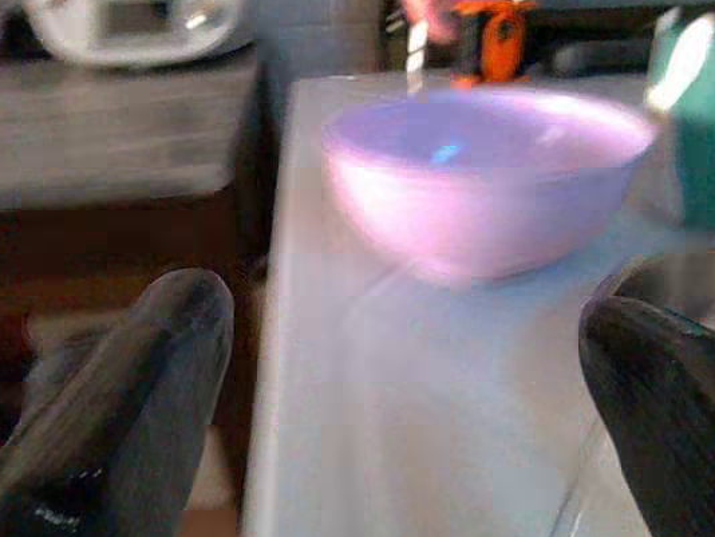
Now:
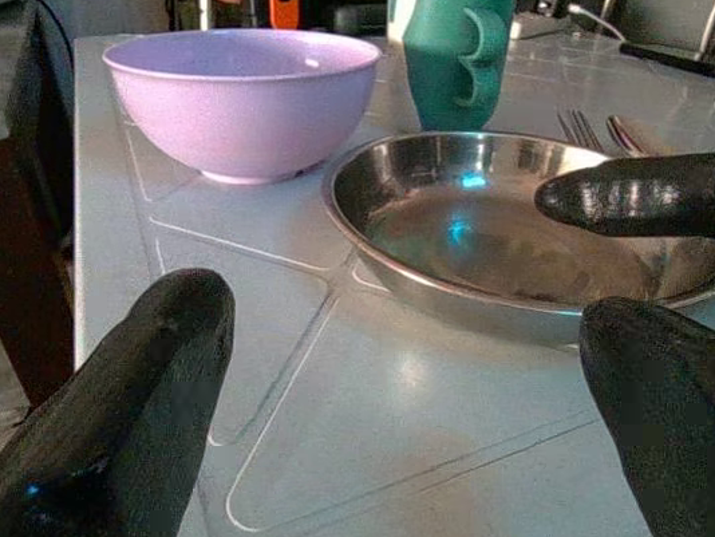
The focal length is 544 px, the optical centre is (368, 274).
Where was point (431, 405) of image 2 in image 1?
out of view
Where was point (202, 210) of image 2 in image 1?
[414, 315]
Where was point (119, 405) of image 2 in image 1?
on the gripper
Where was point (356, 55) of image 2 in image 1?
[614, 131]
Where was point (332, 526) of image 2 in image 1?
out of view
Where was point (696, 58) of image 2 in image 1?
out of view
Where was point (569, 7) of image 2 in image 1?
out of view
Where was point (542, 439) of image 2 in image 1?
out of view
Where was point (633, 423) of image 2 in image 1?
on the gripper
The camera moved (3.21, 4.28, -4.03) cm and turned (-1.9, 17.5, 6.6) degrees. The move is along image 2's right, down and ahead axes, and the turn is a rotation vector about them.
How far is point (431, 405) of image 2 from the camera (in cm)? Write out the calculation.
In image 1: out of view, so can't triangulate
Depth ≈ 16.9 cm
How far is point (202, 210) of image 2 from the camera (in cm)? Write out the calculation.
In image 1: (414, 315)
Lens distortion: small
With the camera's turn undone = (414, 315) rotated by (1.9, -17.5, -6.6) degrees = (250, 302)
Parallax in y = 302 - 210 = 92 px
Pixels from centre = 302 - 274 = 28 px
Depth = (focal length * move down - pixels from centre * move ahead) / parallax = (544 * 4.28 - 28 * (-4.03)) / 92 = (2328.32 - (-112.84)) / 92 = 2441.16 / 92 = 26.5 cm
